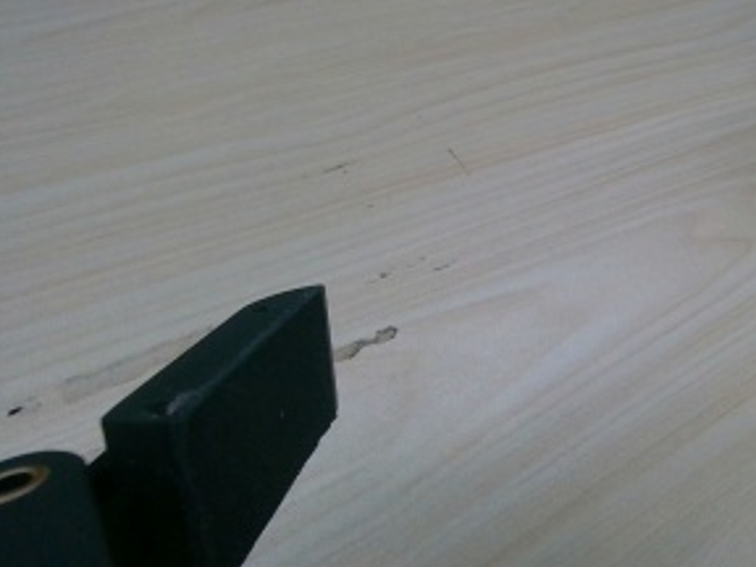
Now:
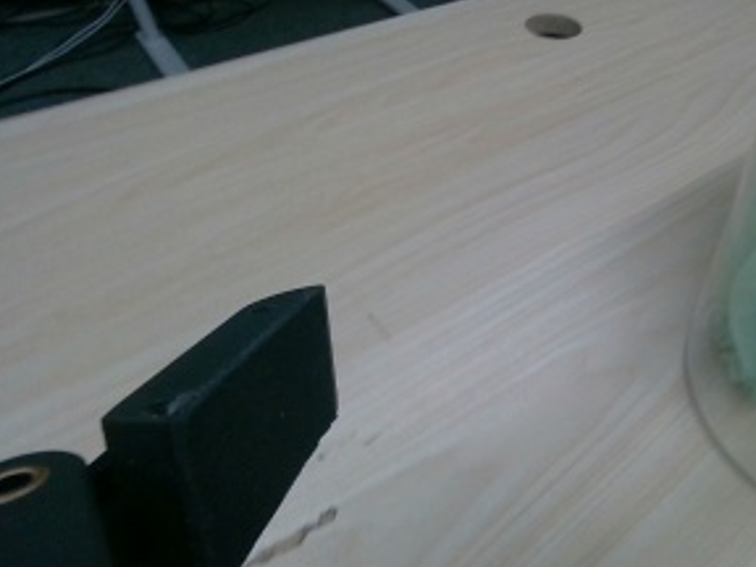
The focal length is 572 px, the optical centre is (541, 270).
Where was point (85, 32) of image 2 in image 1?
out of view
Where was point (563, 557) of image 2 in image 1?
[660, 418]
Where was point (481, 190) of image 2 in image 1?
[581, 52]
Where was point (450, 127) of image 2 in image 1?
out of view
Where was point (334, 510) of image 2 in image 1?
[394, 329]
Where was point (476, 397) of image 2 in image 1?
[565, 242]
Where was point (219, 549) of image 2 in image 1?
on the gripper
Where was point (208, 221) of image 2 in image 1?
[283, 44]
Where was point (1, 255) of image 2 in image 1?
[66, 46]
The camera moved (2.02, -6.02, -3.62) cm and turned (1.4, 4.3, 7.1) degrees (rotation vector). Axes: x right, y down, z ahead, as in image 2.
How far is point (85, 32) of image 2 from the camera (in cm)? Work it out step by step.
Match in image 1: out of view, so can't triangulate
Depth by eye ≈ 160.2 cm
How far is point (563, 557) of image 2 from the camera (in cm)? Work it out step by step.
Match in image 1: (660, 418)
Lens distortion: small
With the camera's turn undone = (660, 418) rotated by (-1.4, -4.3, -7.1) degrees = (635, 418)
Disparity in y = 418 − 557 = -139 px
Pixels from centre = 418 − 270 = 148 px
Depth = (focal length × move down − pixels from centre × move ahead) / disparity = (572 × (-6.02) − 148 × (-3.62)) / (-139) = (-3443.44 − (-535.76)) / (-139) = -2907.68 / (-139) = 20.9 cm
